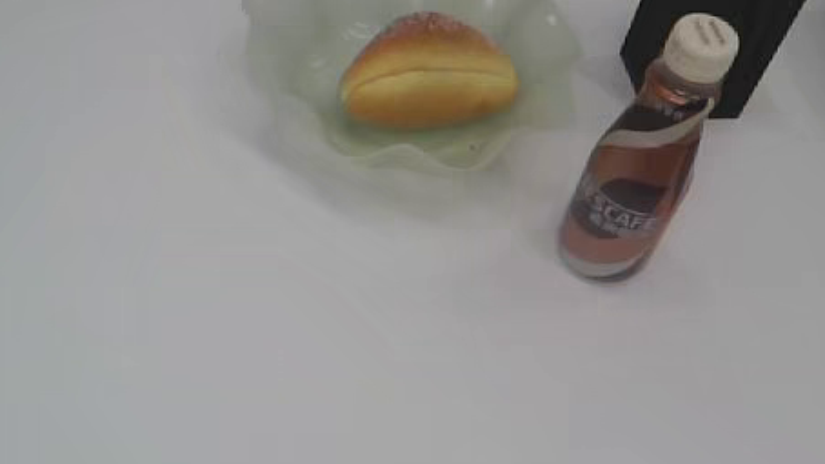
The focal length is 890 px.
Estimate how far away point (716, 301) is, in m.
0.542
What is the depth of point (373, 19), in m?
0.621
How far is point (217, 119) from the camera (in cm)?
57.5
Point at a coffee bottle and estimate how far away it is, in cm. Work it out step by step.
Pixel: (635, 182)
Opposite edges: (587, 276), (715, 19)
Size in pixels = √((715 - 587)² + (276 - 19)²) = 287 px
True size ≈ 16.1 cm
Distance from the camera = focal length · true size / size in pixels = 890 · 16.1 / 287 = 49.9 cm
